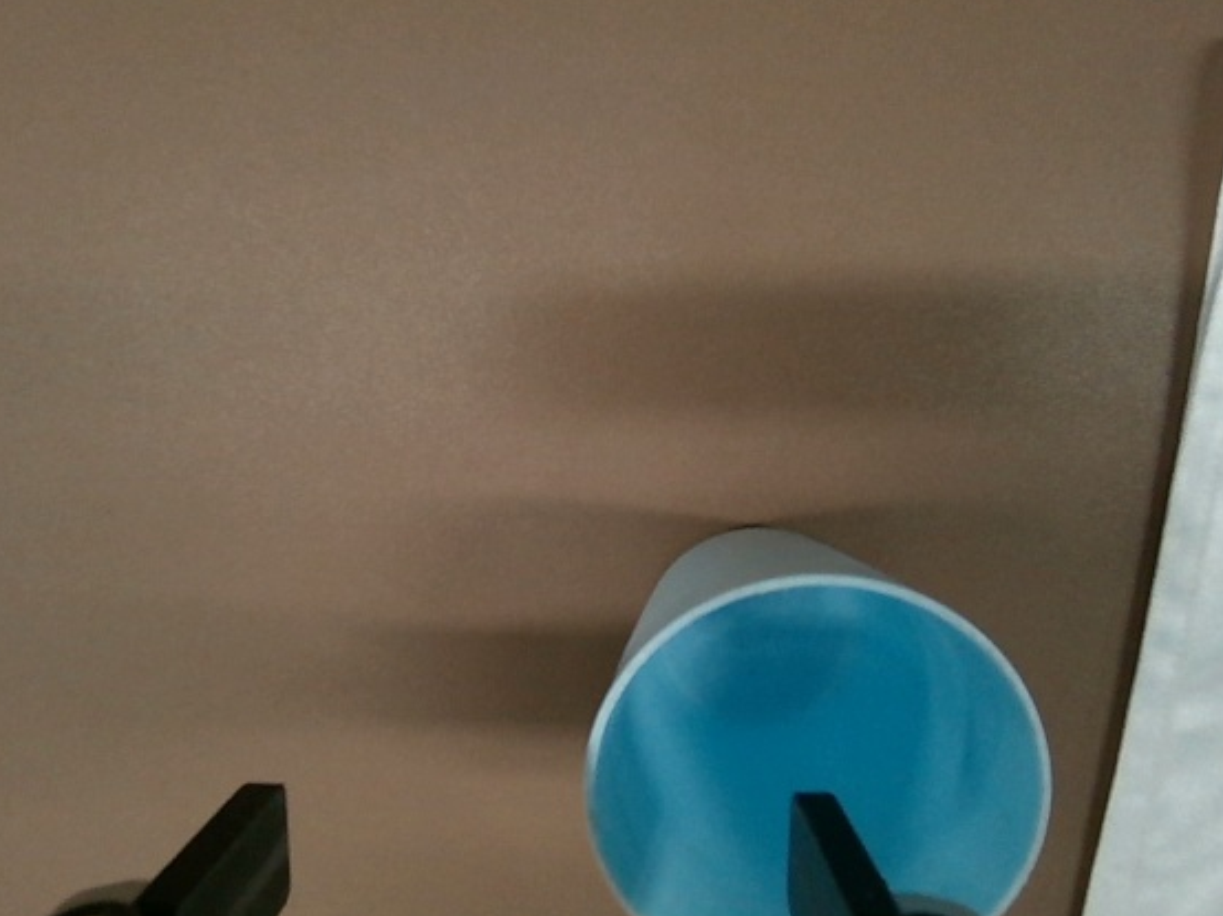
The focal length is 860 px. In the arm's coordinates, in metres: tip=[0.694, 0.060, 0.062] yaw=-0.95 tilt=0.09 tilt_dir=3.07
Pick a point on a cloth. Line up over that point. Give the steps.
Cloth: at (1193, 872)
Going straight down, the gripper lands at: (570, 700)
Gap right in the picture ≈ 0.167 m
Gap up in the picture ≈ -0.048 m
Picture right, in the arm's axes = (cos(yaw), sin(yaw)) = (cos(-0.95), sin(-0.95)) = (0.582, -0.813)
Picture up, in the arm's axes = (-sin(yaw), cos(yaw)) = (0.813, 0.582)
Move = gap right × picture right + gap up × picture up = 0.167 × (0.582, -0.813) + (-0.048) × (0.813, 0.582) = (0.058, -0.164) m
Target = tip + move = (0.694, 0.060) + (0.058, -0.164) = (0.752, -0.104) m
Length of the move = √(0.058² + (-0.164)²) = 0.174 m
Lined up already (within 0.02 m)? 0.174 ≥ 0.02, so no
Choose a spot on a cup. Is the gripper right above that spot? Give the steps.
Cup: at (780, 674)
Going straight down, the gripper lands at: (570, 700)
Gap right in the picture ≈ 0.055 m
Gap up in the picture ≈ 0.008 m
Picture right, in the arm's axes = (cos(yaw), sin(yaw)) = (cos(-0.95), sin(-0.95)) = (0.582, -0.813)
Picture up, in the arm's axes = (-sin(yaw), cos(yaw)) = (0.813, 0.582)
Move = gap right × picture right + gap up × picture up = 0.055 × (0.582, -0.813) + 0.008 × (0.813, 0.582) = (0.039, -0.040) m
Target = tip + move = (0.694, 0.060) + (0.039, -0.040) = (0.733, 0.020) m
Length of the move = √(0.039² + (-0.040)²) = 0.056 m
Lined up (within 0.02 m)? 0.056 ≥ 0.02, so no
